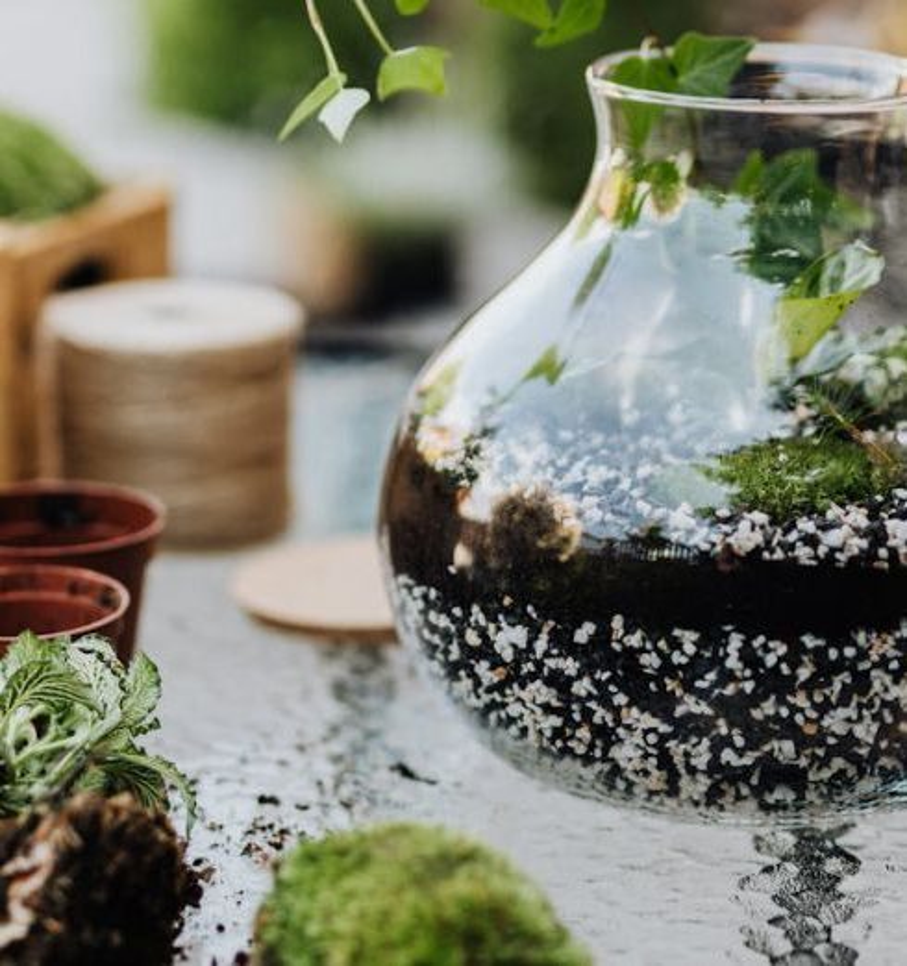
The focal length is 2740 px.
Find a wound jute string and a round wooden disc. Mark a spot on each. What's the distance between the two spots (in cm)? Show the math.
Wound jute string: pixel (178, 400), depth ≈ 105.5 cm
Round wooden disc: pixel (319, 589), depth ≈ 99.4 cm
Offset across the image ≈ 9.1 cm
Depth offset = 105.5 - 99.4 = 6.1 cm
Straight-line distance = sqrt(offset across the image^2 + depth offset^2) = sqrt(9.1^2 + 6.1^2) = 11.0 cm
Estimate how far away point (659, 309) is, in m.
0.774
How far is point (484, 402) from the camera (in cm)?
79.0
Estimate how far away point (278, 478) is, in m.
1.098
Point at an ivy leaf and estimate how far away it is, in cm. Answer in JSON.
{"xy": [680, 76], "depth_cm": 79.3}
